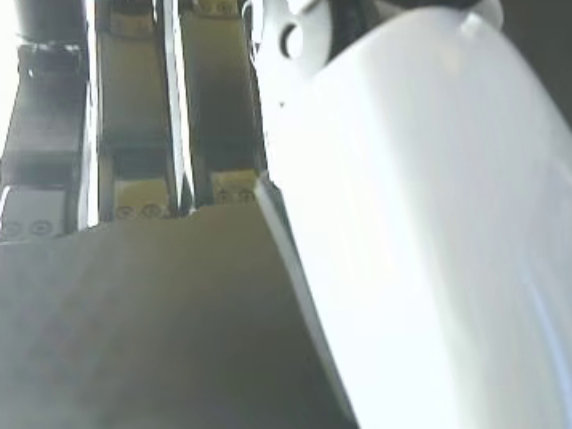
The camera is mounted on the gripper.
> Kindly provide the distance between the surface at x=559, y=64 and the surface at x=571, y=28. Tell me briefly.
Around 5.1 centimetres, point to point.
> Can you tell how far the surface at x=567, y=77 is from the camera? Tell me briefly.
About 66.3 centimetres.
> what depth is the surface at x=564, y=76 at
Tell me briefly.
Roughly 66.2 centimetres.
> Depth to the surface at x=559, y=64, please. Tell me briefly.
It's 65.5 centimetres away.
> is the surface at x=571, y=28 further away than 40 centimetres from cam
Yep.
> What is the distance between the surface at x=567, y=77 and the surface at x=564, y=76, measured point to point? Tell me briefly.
Just about 0.6 centimetres.
